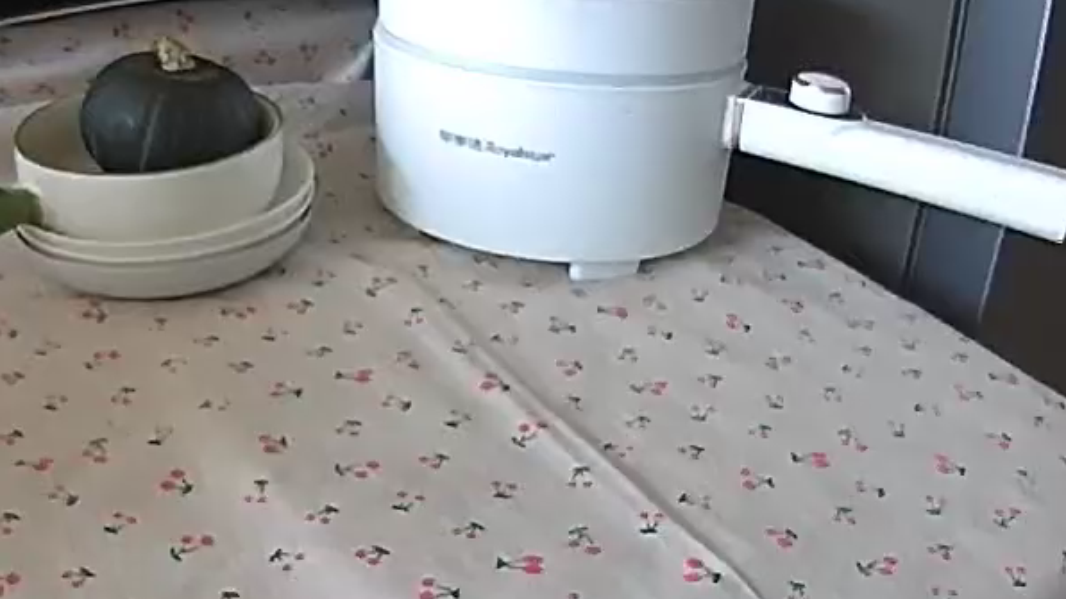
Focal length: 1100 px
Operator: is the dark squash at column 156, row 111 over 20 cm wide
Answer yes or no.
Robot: no
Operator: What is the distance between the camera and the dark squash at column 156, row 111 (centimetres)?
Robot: Looks like 55.9 cm.
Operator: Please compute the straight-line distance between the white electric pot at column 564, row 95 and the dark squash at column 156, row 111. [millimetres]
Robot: I'd say 214 mm.
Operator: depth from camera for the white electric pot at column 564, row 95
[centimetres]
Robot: It's roughly 55.4 cm from the lens.
